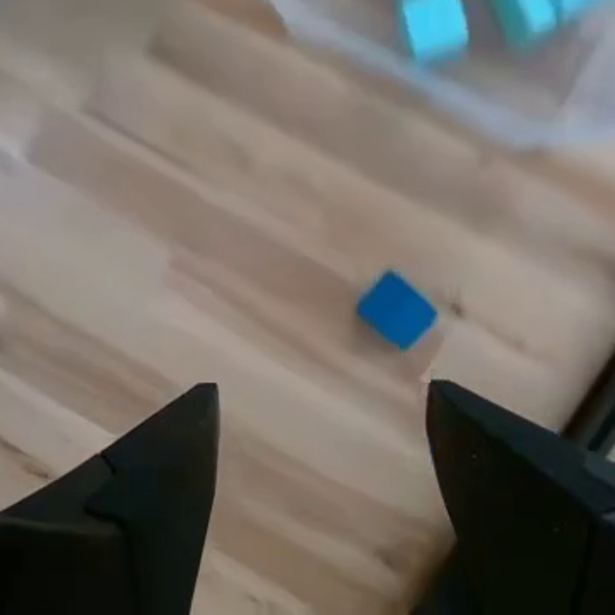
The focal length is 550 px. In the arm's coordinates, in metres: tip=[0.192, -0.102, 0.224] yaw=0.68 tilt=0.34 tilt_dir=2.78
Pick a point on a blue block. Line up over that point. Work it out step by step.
Blue block: at (397, 310)
Going straight down, the gripper lands at: (361, 314)
Gap right in the picture: about 0.021 m
Gap up in the picture: about 0.004 m
Picture right, in the arm's axes = (cos(yaw), sin(yaw)) = (cos(0.68), sin(0.68)) = (0.778, 0.629)
Picture up, in the arm's axes = (-sin(yaw), cos(yaw)) = (-0.629, 0.778)
Move = gap right * picture right + gap up * picture up = 0.021 * (0.778, 0.629) + 0.004 * (-0.629, 0.778) = (0.014, 0.016) m
New position = tip + move = (0.192, -0.102) + (0.014, 0.016) = (0.206, -0.086) m
Length of the move = sqrt(0.014^2 + 0.016^2) = 0.021 m
Already lined up (within 0.02 m)? 0.021 >= 0.02, so no
